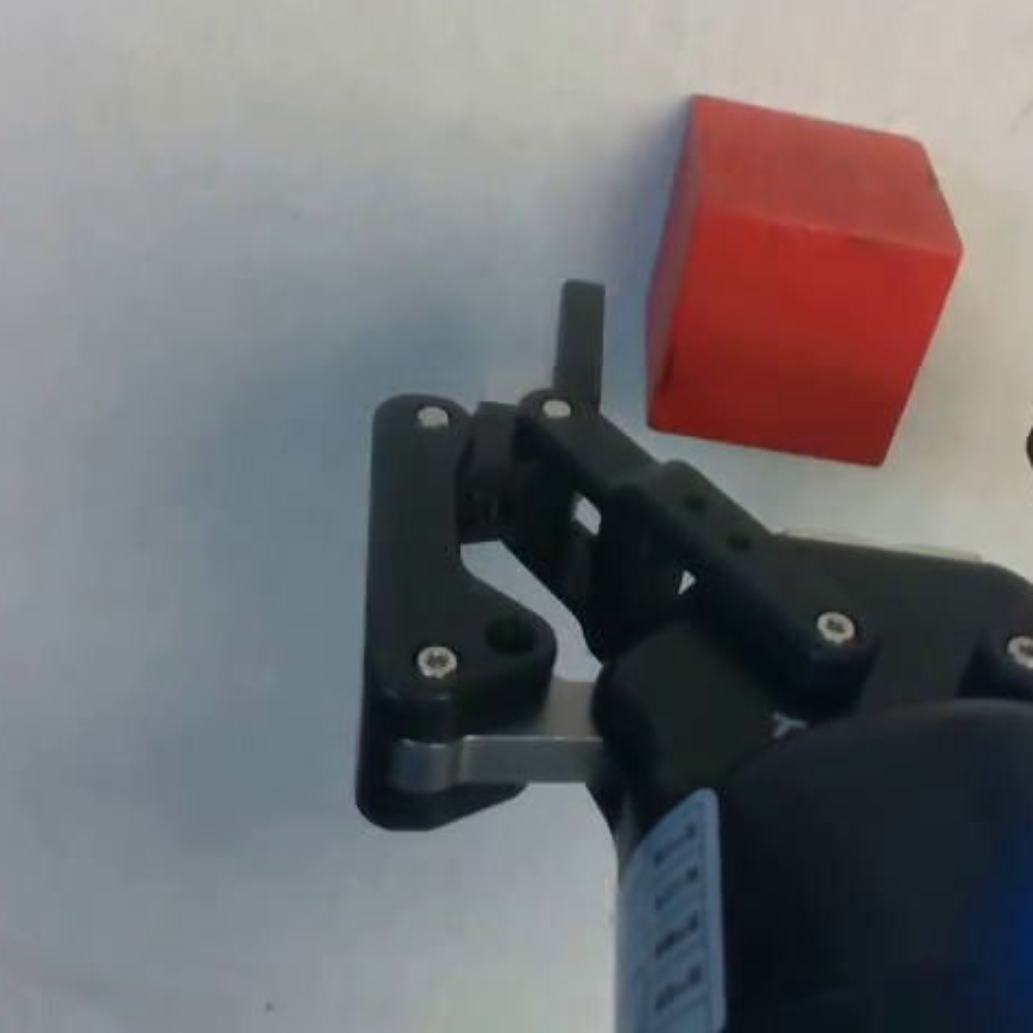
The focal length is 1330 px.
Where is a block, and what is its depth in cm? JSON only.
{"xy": [799, 277], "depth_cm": 24.6}
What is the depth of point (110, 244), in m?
0.295
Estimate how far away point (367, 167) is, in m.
0.284
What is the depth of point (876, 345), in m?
0.254
